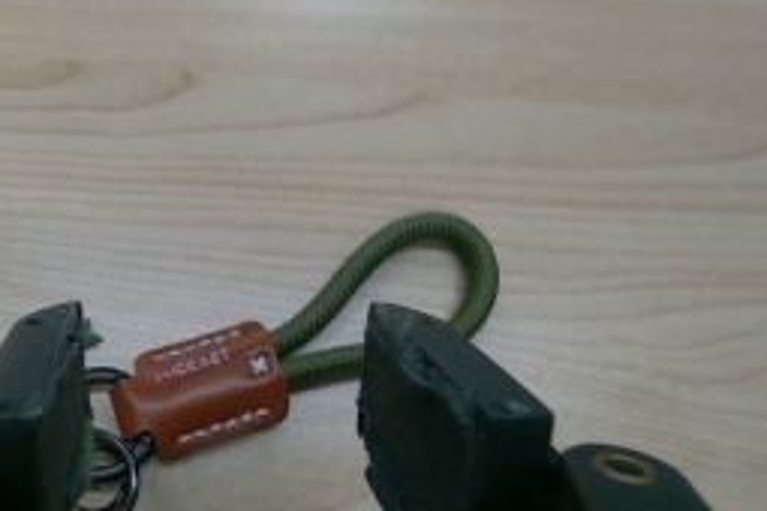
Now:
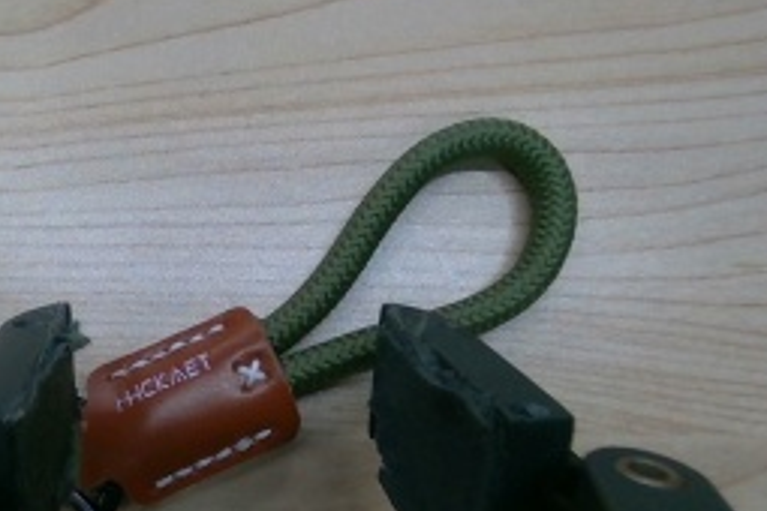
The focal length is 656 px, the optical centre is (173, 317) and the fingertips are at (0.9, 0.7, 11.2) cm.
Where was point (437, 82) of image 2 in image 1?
[408, 184]
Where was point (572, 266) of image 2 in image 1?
[492, 323]
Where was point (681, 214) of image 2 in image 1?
[571, 297]
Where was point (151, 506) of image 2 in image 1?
[169, 463]
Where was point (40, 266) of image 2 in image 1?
[104, 277]
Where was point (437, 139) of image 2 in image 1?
[404, 222]
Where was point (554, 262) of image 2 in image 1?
[480, 316]
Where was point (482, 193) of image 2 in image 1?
[433, 265]
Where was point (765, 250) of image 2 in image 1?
[629, 329]
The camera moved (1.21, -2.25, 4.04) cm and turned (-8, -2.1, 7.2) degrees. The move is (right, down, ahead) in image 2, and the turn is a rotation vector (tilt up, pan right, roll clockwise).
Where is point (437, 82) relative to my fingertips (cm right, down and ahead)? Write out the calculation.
Match in image 1: (408, 184)
Lens distortion: small
Without the rotation = (408, 184) rotated by (8, 2.1, -7.2) degrees = (421, 51)
Parallax in y = 51 - 82 = -31 px
Pixels from centre = 51 - 317 = -266 px
Depth = (focal length * move down - pixels from centre * move ahead) / parallax = (656 * (-2.25) - (-266) * 4.04) / (-31) = (-1476 - (-1074.64)) / (-31) = -401.36 / (-31) = 12.9 cm
Right of the camera = (x - centre x) * depth / focal length = (437 - 173) * 12.9 / 656 = 5.2 cm
Down from the camera = (y - centre y) * depth / focal length = (82 - 317) * 12.9 / 656 = -4.6 cm
Offset = (right, down, depth) - fingertips = (5.2, -4.6, 12.9) - (0.9, 0.7, 11.2) = (4.3, -5.3, 1.7) cm
Between the fingers? no
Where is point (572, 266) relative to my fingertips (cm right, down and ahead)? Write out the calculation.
Match in image 1: (492, 323)
Lens distortion: small
Without the rotation = (492, 323) rotated by (8, 2.1, -7.2) degrees = (519, 187)
Parallax in y = 187 - 266 = -79 px
Pixels from centre = 187 - 317 = -130 px
Depth = (focal length * move down - pixels from centre * move ahead) / parallax = (656 * (-2.25) - (-130) * 4.04) / (-79) = (-1476 - (-525.2)) / (-79) = -950.8 / (-79) = 12.0 cm
Right of the camera = (x - centre x) * depth / focal length = (572 - 173) * 12.0 / 656 = 7.3 cm
Down from the camera = (y - centre y) * depth / focal length = (266 - 317) * 12.0 / 656 = -0.9 cm
Offset = (right, down, depth) - fingertips = (7.3, -0.9, 12.0) - (0.9, 0.7, 11.2) = (6.4, -1.6, 0.8) cm
Between the fingers? no
